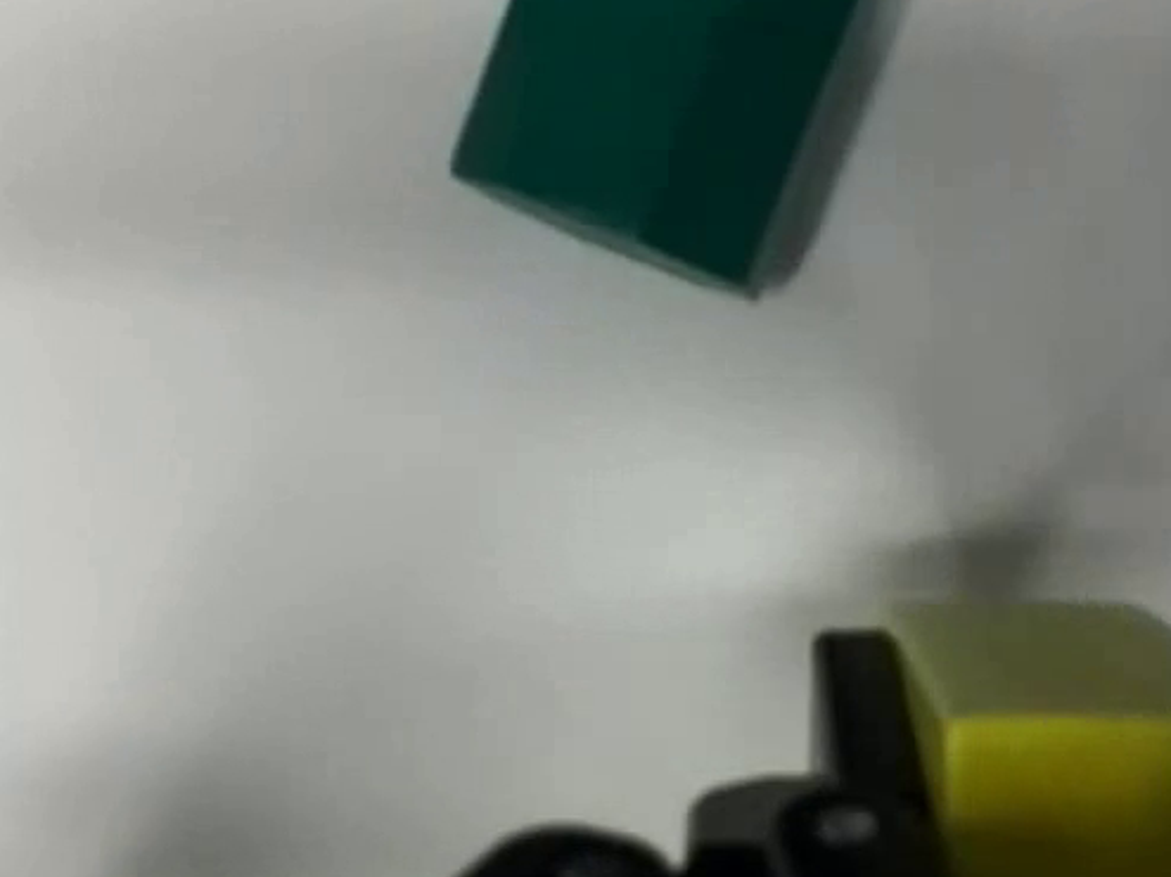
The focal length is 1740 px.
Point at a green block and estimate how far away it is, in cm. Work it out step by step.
Pixel: (662, 48)
Edges: (511, 1), (814, 110)
Size in pixels = sqrt((814 - 511)^2 + (110 - 1)^2) = 322 px
True size: about 3.7 cm
Distance from the camera = focal length * true size / size in pixels = 1740 * 3.7 / 322 = 20.0 cm
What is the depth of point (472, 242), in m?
0.227
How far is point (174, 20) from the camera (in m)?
0.229
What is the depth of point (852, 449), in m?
0.222
